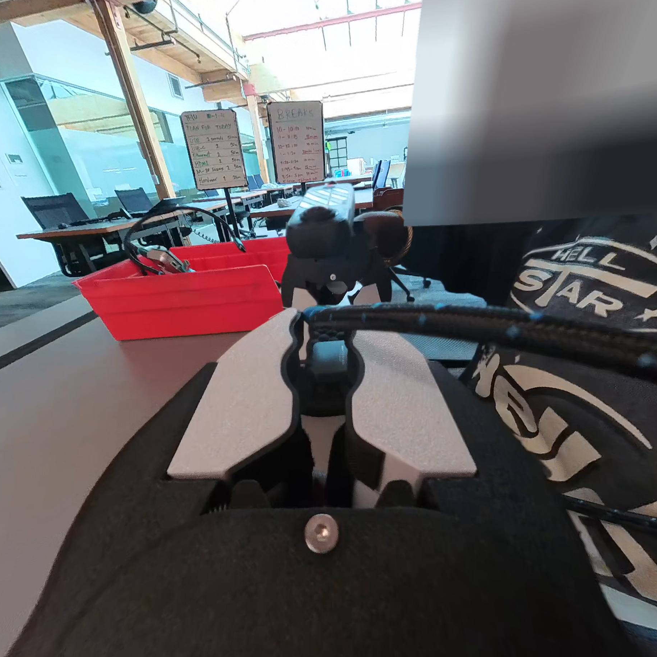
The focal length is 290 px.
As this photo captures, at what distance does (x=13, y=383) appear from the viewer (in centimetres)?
37.2

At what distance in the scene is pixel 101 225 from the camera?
2.12 metres

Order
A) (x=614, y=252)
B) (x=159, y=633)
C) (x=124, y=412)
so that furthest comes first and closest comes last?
(x=124, y=412) > (x=614, y=252) > (x=159, y=633)

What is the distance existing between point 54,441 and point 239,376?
31.3 centimetres

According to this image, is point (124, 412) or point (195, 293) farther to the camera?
point (195, 293)

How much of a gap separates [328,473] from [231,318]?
0.947 ft

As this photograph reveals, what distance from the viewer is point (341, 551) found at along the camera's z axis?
0.05m

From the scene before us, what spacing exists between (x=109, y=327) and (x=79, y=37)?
673.2cm

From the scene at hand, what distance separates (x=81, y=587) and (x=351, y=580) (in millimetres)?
43

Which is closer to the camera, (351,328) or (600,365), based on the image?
(600,365)

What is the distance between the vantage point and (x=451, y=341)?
359mm

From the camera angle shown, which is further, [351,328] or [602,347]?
[351,328]

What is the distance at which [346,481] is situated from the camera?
204 millimetres

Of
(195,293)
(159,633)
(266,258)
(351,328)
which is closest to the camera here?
(159,633)

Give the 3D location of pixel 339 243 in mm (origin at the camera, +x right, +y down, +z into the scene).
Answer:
(7, -57, 196)

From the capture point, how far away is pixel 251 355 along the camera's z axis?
0.10 m

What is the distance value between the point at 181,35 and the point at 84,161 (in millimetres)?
2401

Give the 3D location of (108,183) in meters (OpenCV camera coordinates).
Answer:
(-3.616, -2.372, 4.742)

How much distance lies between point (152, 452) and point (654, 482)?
0.634ft

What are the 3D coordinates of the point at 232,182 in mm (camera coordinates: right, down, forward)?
(-486, -732, 1458)

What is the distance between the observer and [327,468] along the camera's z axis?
218 millimetres

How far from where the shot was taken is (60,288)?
139.95 inches

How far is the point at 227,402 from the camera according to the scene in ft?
0.26
